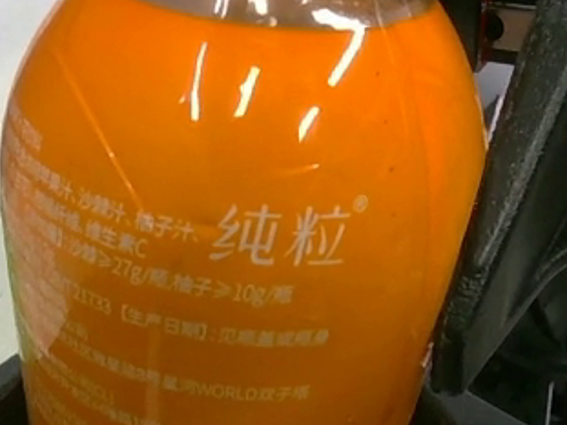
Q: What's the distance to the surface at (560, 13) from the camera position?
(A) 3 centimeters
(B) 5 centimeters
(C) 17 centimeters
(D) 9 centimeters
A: (D)
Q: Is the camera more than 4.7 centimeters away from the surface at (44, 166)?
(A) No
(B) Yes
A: (B)
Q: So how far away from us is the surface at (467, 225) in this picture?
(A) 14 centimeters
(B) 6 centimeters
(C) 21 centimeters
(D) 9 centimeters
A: (D)
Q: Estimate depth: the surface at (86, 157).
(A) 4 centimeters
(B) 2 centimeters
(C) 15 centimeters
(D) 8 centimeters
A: (D)
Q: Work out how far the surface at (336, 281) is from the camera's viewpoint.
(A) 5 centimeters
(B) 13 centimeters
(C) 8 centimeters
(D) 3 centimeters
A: (C)
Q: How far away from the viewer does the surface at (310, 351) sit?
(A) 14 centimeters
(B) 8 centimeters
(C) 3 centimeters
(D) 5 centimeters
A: (B)
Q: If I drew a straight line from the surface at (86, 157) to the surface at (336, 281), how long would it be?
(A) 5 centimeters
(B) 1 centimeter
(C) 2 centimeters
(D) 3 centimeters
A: (D)
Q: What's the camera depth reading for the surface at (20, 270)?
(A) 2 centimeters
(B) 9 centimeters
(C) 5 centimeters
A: (B)
